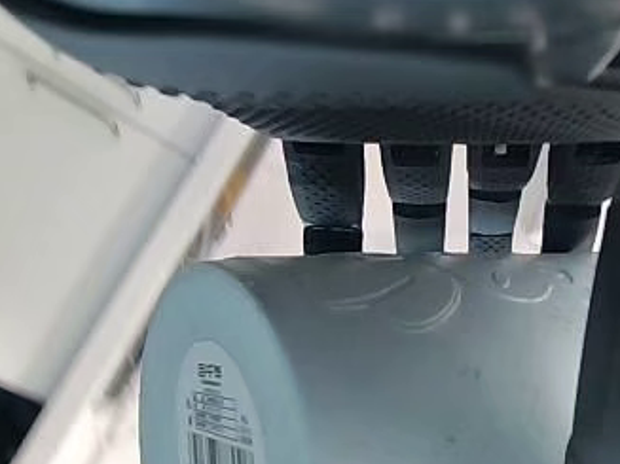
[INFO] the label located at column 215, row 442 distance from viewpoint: 10 centimetres
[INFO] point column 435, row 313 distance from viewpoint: 9 centimetres
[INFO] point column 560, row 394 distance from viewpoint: 8 centimetres
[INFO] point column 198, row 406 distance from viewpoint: 10 centimetres
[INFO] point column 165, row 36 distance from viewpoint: 7 centimetres
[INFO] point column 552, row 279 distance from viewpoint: 10 centimetres
